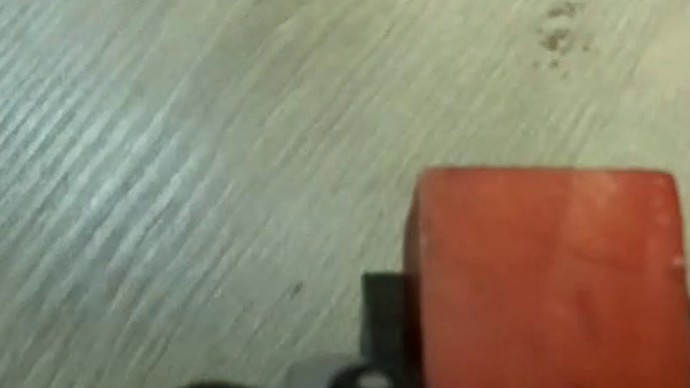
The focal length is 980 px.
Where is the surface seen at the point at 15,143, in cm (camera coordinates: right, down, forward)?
(-9.7, -1.5, 28.6)

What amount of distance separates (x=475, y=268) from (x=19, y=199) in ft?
0.596

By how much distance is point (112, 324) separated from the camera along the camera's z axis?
0.916 feet

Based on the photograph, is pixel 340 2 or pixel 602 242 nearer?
pixel 602 242

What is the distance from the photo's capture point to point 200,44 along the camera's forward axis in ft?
0.985

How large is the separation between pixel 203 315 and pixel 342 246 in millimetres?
46

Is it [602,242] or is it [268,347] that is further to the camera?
[268,347]

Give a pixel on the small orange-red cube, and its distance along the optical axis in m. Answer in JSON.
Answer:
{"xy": [558, 302], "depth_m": 0.140}

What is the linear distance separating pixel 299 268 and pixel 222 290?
24mm

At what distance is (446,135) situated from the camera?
305 millimetres

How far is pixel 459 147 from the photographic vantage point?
304mm

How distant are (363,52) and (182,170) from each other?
6.7cm

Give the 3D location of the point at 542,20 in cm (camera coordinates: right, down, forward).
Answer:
(6.3, -5.5, 31.7)

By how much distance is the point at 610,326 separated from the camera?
13.8cm

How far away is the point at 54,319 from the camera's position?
27.7cm

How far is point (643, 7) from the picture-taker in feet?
1.059

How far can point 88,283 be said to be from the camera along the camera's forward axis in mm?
281

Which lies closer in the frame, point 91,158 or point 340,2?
point 91,158
